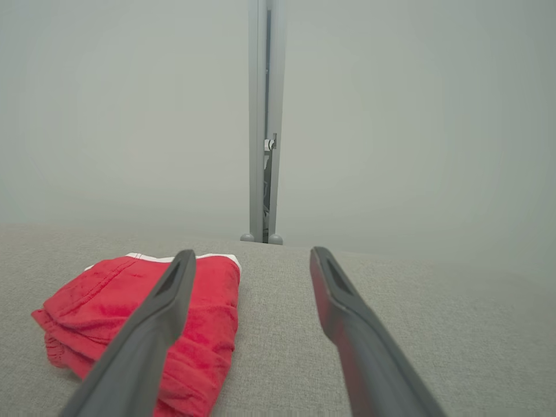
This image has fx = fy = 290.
Operator: Which would the camera see as farther away: the spot at pixel [50, 99] or the garment at [98, 302]?
1. the garment at [98, 302] 2. the spot at pixel [50, 99]
Robot: 2.
Operator: is the spot at pixel [479, 290] nearer to camera compared to the spot at pixel [536, 277]
1. No 2. Yes
Robot: 2.
Operator: Length of the straight line joining the spot at pixel [536, 277] and the garment at [98, 302]?
1. 0.934 m 2. 0.563 m
Robot: 1.
Operator: Looking at this photo, what's the depth of the spot at pixel [151, 201]?
1. 0.344 m 2. 0.749 m 3. 1.630 m
Robot: 2.
Operator: depth from camera for the spot at pixel [222, 182]
1. 0.360 m 2. 0.718 m
Robot: 2.
Operator: Does the spot at pixel [341, 310] or the spot at pixel [303, 15] sit farther from the camera?
1. the spot at pixel [303, 15] 2. the spot at pixel [341, 310]
Robot: 1.
